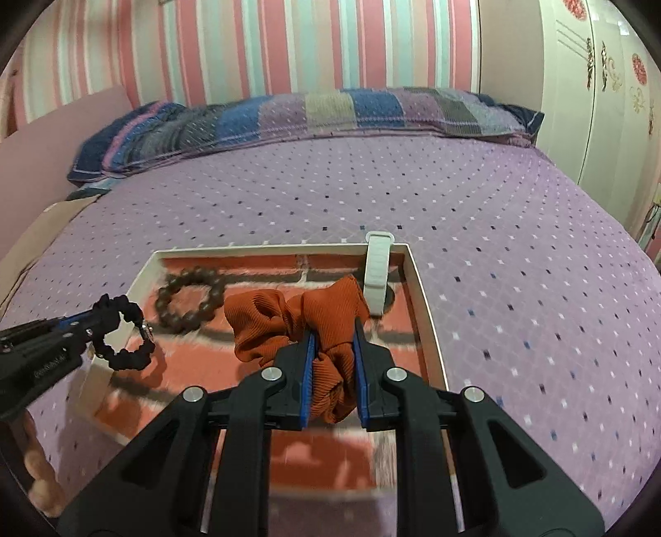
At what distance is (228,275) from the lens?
0.986ft

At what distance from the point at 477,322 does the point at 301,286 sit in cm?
19.5

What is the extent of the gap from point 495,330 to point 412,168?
1.391 feet

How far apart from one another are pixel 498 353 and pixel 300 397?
221mm

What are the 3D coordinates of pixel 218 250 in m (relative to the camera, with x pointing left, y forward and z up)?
(0.136, 0.291, 0.015)

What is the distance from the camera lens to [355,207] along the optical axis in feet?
1.317

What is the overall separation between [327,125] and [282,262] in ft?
2.113

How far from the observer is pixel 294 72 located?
3.671 feet

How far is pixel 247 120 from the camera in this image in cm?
75.3

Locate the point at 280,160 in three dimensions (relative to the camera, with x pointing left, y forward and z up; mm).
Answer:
(130, 630, 272)

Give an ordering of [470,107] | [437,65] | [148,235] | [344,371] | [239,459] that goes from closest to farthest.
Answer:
[239,459]
[344,371]
[148,235]
[470,107]
[437,65]

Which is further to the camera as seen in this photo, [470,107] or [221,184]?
[470,107]

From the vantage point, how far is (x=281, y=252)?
290 mm

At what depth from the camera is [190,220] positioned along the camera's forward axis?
1.363 ft

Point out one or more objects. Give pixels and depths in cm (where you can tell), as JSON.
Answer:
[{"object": "purple dotted bedspread", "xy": [517, 248], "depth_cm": 30.5}, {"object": "black braided bracelet", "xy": [124, 331]}, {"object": "patchwork pillow", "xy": [289, 112], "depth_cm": 75.0}, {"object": "brown bead bracelet", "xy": [188, 302]}, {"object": "shallow white-rimmed box", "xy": [417, 281], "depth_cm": 23.8}, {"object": "white strap", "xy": [378, 269], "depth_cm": 23.3}]

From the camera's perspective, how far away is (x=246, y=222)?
0.390 meters

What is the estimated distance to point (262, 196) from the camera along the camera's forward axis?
454mm

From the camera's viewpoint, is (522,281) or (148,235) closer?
(522,281)
